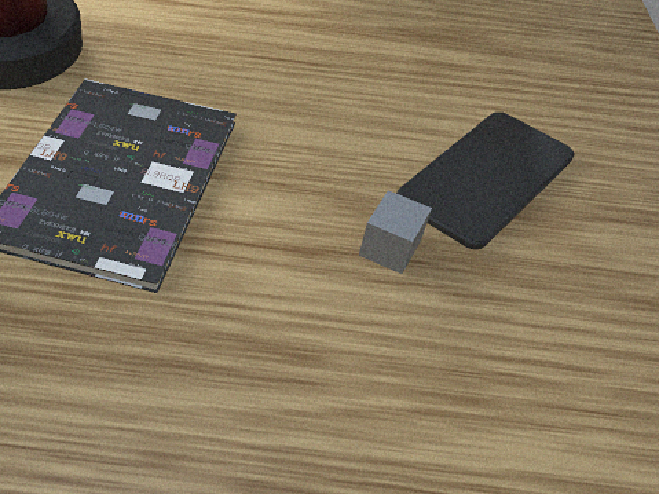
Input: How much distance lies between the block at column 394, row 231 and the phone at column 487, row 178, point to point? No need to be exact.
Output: 13 cm
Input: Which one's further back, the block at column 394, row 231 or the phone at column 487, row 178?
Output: the phone
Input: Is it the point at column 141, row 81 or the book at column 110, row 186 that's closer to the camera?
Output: the book at column 110, row 186
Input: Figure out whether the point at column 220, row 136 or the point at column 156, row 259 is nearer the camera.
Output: the point at column 156, row 259
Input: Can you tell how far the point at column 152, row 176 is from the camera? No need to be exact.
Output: 59 cm
